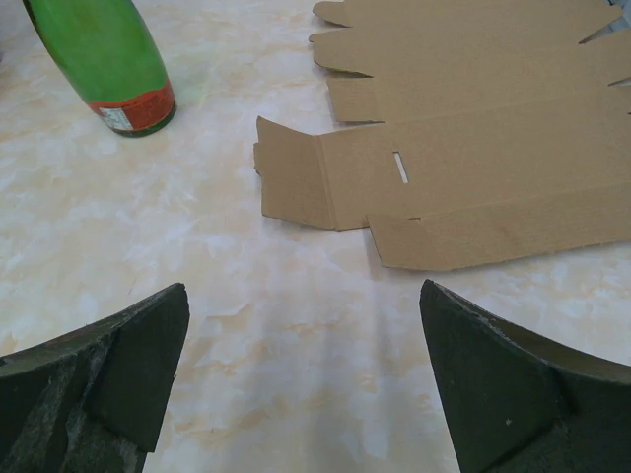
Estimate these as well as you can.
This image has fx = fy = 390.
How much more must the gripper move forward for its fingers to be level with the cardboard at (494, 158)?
0.139 m.
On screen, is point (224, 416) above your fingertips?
No.
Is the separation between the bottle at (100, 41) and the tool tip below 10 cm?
No.
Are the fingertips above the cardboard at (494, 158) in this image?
No.
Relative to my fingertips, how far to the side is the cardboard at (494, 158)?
0.131 m right.
